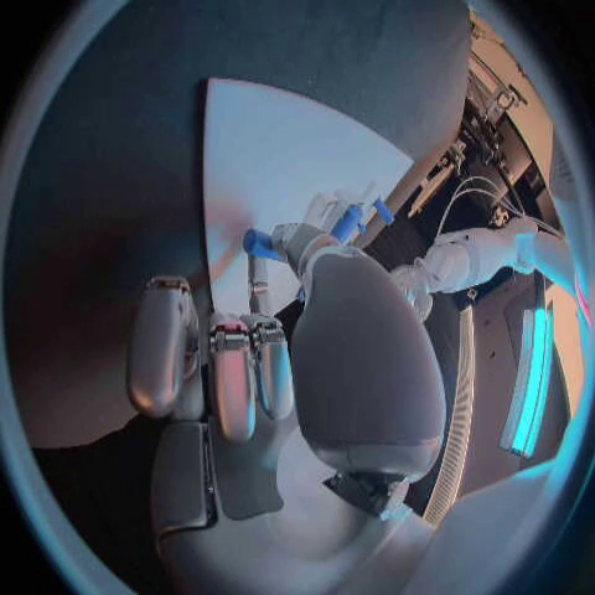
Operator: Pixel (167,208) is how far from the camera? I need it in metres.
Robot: Roughly 0.068 m from the viewpoint.
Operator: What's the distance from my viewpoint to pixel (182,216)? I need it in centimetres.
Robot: It's 7.8 cm away.
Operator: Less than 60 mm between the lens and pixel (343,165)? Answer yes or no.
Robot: no
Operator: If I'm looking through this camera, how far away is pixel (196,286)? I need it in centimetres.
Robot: That's 13.1 cm.
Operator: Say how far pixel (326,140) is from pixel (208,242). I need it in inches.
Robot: Estimated: 4.0 in.
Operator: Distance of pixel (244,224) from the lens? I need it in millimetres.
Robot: Around 116 mm.
